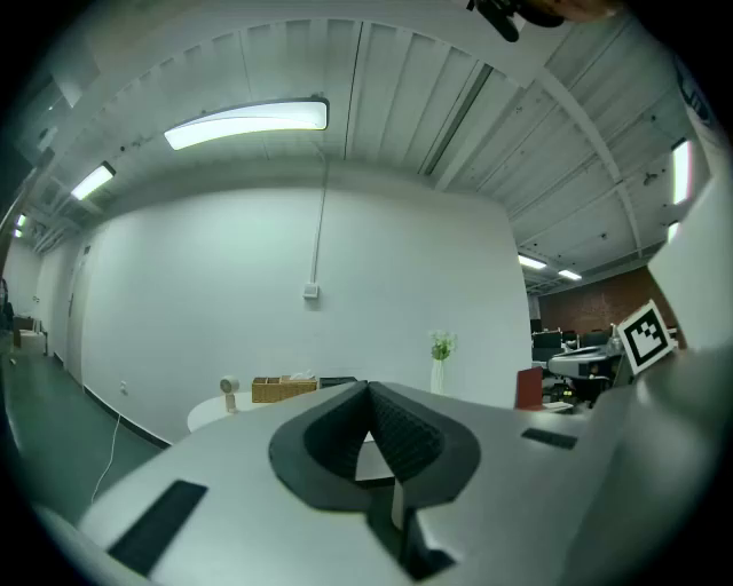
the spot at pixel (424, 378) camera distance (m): 1.05
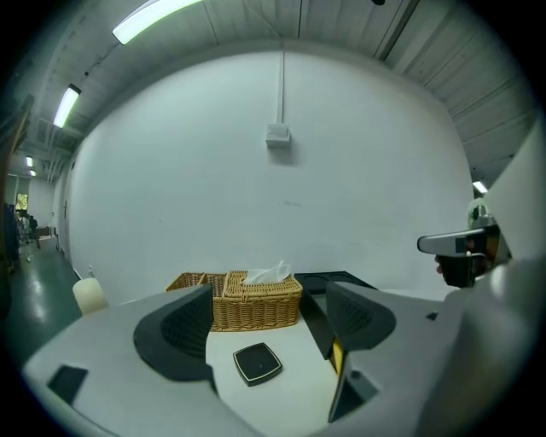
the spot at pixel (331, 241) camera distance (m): 0.46
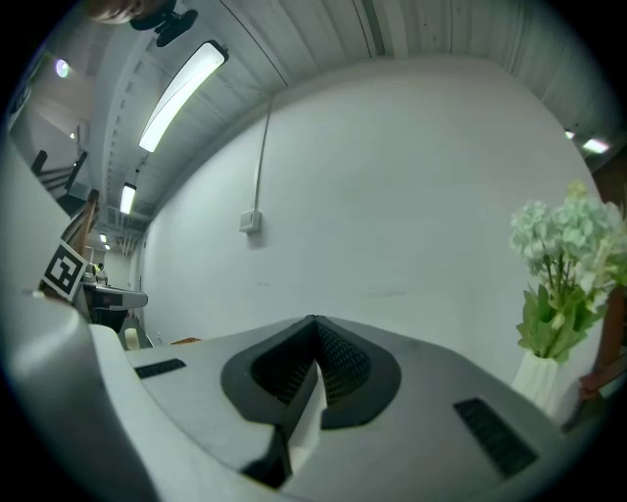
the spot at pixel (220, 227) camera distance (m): 0.75
